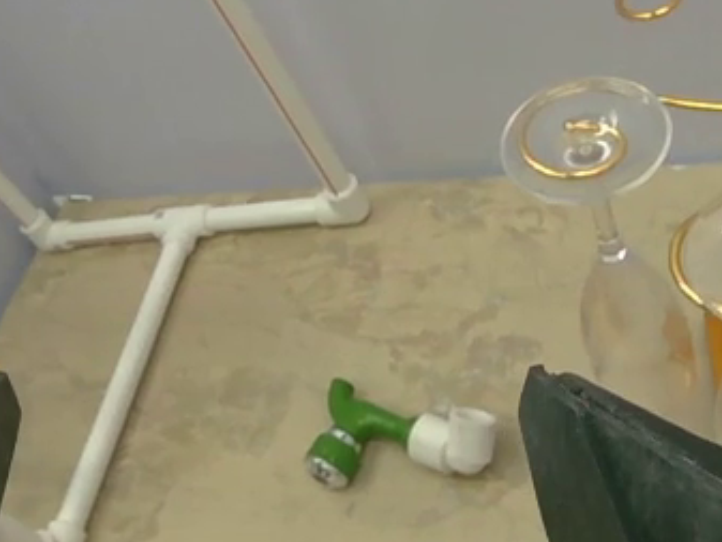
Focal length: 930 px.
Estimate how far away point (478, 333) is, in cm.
76.3
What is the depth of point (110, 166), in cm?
105.4
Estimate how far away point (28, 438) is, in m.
0.896
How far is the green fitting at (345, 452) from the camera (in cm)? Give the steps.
True span ≈ 7.0 cm
Edge pixels: (326, 485), (373, 406)
Span in pixels = √((373 − 326)² + (485 − 406)²) = 92 px
Distance from the camera = focal length × true span ÷ span in pixels = 930 × 7.0 ÷ 92 = 70.8 cm
